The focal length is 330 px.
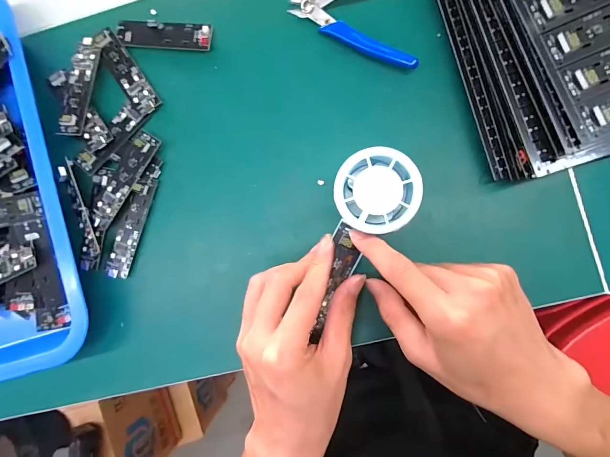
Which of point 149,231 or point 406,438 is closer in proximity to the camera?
point 149,231

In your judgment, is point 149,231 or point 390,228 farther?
point 149,231

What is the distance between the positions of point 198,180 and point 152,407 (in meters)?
0.569

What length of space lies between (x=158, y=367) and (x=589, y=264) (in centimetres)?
37.6

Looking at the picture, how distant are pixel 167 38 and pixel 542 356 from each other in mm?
378

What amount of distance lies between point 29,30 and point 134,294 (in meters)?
0.274

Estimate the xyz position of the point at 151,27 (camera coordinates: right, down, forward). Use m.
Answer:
(-0.138, -0.181, 0.297)

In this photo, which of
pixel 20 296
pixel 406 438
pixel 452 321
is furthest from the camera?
pixel 406 438

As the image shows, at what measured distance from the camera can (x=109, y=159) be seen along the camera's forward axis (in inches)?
11.46

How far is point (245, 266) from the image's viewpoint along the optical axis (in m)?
0.289

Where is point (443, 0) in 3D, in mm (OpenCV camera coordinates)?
(111, -184, 264)

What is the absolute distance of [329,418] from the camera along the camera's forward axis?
0.699ft

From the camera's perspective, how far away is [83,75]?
294 mm

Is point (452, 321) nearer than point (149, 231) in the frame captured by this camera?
Yes

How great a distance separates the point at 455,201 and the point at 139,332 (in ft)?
0.985

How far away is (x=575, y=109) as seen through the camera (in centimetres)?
20.5

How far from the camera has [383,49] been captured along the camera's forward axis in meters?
0.271

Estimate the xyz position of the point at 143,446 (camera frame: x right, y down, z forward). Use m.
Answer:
(-0.277, 0.374, 0.564)

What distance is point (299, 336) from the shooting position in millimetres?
200

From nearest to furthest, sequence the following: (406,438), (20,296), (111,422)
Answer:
(20,296) → (406,438) → (111,422)

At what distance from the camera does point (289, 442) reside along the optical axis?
0.689 feet

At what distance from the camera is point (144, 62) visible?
29.7 centimetres

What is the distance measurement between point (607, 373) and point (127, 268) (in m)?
0.740
